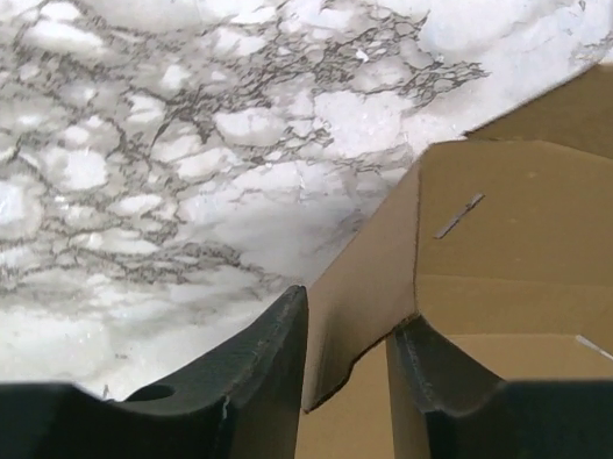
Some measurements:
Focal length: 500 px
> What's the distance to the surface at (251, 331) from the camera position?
Around 10.6 centimeters
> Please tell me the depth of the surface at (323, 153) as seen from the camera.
Around 30.7 centimeters
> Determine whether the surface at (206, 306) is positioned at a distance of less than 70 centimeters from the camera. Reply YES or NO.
YES
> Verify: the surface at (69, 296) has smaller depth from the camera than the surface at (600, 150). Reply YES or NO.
NO
